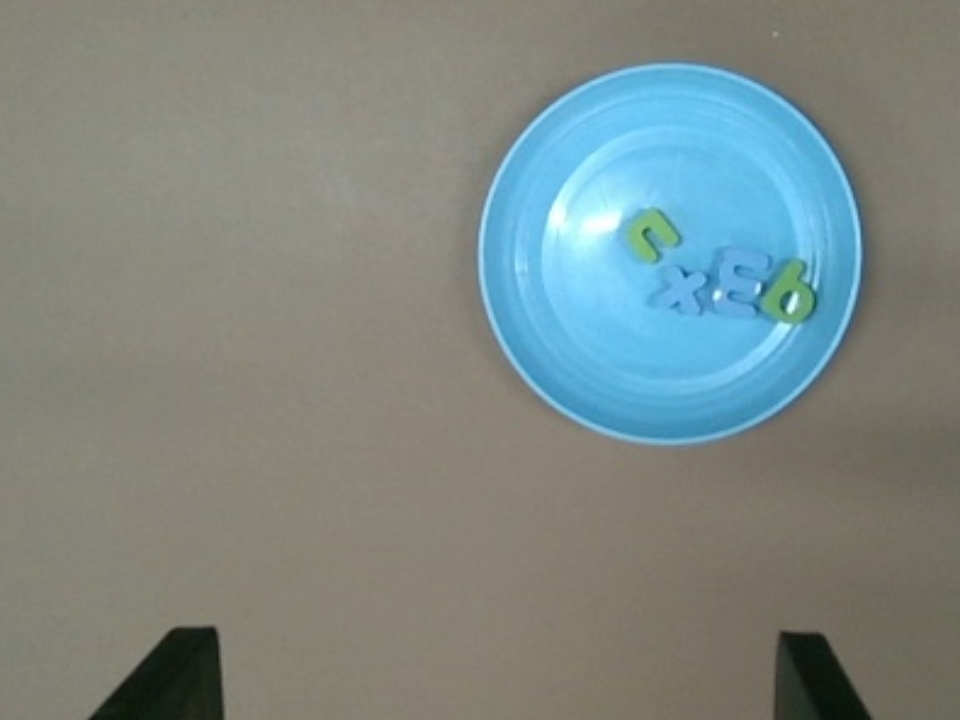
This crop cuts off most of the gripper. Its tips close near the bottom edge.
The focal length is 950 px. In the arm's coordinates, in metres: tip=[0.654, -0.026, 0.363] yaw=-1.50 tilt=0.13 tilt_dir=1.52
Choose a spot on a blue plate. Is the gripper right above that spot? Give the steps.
Blue plate: at (672, 239)
Going straight down, the gripper lands at: (625, 395)
Offset right in the picture: about 0.026 m
Offset up in the picture: about 0.083 m
Picture right, in the arm's axes = (cos(yaw), sin(yaw)) = (cos(-1.50), sin(-1.50)) = (0.071, -0.997)
Picture up, in the arm's axes = (-sin(yaw), cos(yaw)) = (0.997, 0.071)
Move = offset right * picture right + offset up * picture up = 0.026 * (0.071, -0.997) + 0.083 * (0.997, 0.071) = (0.085, -0.020) m
Target = tip + move = (0.654, -0.026) + (0.085, -0.020) = (0.739, -0.046) m
Length of the move = sqrt(0.085^2 + (-0.020)^2) = 0.087 m
Lined up (within 0.02 m)? 0.087 >= 0.02, so no
